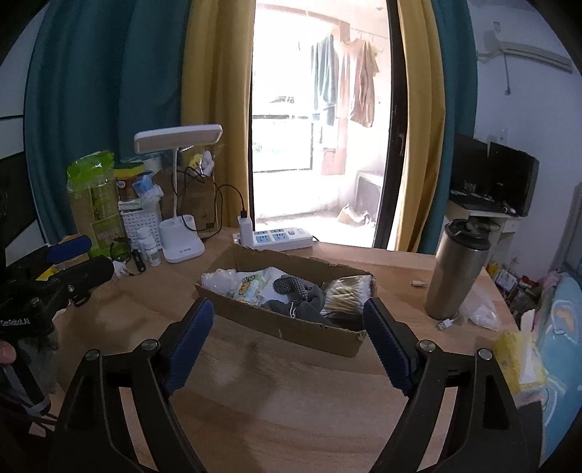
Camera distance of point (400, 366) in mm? That's 70 mm.
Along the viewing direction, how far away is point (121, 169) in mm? The depth is 401 mm.
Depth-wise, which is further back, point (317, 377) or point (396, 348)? Looks like point (317, 377).
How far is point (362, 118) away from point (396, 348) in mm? Around 1714 mm.
